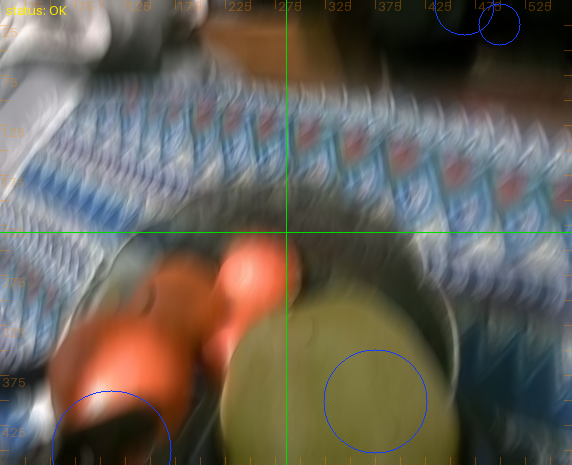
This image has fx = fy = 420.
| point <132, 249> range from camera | 27.7 centimeters |
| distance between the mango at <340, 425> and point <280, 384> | 1.7 centimeters |
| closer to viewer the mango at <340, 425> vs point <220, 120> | the mango at <340, 425> |
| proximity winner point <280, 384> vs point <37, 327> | point <280, 384> |
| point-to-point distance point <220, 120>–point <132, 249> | 12.9 centimeters |
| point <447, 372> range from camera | 14.5 centimeters |
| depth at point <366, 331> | 9.4 centimeters |
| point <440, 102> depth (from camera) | 65.3 centimeters |
